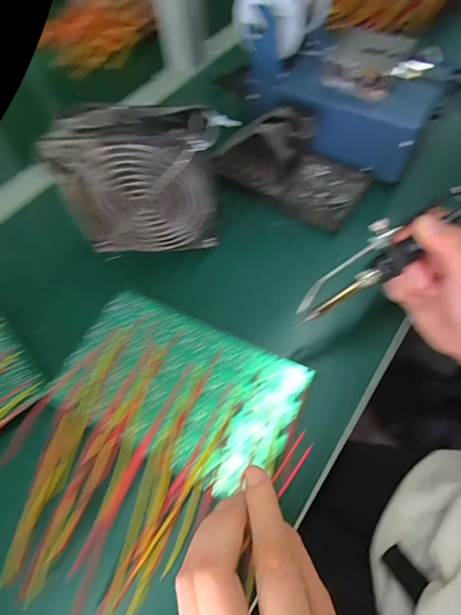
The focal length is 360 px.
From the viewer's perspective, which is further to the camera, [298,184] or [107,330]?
[298,184]

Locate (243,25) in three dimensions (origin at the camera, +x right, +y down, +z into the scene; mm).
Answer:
(12, -273, 349)

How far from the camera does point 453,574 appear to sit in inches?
10.94

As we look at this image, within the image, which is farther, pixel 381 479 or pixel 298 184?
pixel 381 479

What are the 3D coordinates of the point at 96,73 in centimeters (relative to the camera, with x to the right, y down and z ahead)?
(-20.1, -35.2, 54.3)

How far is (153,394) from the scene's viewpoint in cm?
27.0

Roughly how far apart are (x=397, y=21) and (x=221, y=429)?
699mm

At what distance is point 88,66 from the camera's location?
547 mm

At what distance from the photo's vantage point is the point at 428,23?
0.616 metres

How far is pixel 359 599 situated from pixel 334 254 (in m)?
0.322

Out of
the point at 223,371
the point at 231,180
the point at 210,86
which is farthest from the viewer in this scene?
the point at 210,86

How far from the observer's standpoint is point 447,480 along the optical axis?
0.348 m

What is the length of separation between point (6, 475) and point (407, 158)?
0.437 m

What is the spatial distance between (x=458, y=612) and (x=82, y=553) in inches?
10.50

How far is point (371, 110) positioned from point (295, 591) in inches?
14.41

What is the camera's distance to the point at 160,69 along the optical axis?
52.8 centimetres

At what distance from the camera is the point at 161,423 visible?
25.9cm

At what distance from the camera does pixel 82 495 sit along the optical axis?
0.245 meters

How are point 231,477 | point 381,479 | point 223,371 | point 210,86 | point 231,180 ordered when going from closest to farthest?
point 231,477 < point 223,371 < point 231,180 < point 381,479 < point 210,86

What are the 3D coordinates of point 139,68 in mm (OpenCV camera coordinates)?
(-135, -355, 534)

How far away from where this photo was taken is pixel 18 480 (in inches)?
10.49

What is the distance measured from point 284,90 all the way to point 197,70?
211mm
